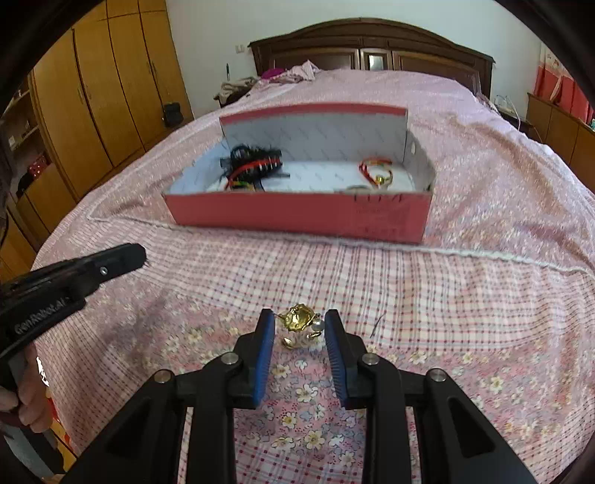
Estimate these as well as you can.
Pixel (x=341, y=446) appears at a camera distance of 9.0 centimeters.
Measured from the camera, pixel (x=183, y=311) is 16.6 centimeters away.
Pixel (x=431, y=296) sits 14.4 centimeters from the camera.
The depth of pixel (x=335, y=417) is 10.3 centimeters.
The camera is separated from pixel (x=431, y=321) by 13.1 centimeters.
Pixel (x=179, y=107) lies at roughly 168.9 centimeters from the camera.
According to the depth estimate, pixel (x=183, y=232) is 24.0 centimeters from the camera.
